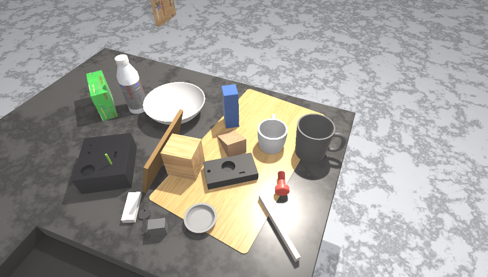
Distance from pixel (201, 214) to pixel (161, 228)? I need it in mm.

80

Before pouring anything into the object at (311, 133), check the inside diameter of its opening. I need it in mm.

76

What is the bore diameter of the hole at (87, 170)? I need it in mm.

29

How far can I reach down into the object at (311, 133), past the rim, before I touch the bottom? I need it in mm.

78

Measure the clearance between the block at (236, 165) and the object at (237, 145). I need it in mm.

13

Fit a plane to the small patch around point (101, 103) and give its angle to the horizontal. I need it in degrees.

90

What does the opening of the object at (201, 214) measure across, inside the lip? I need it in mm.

56

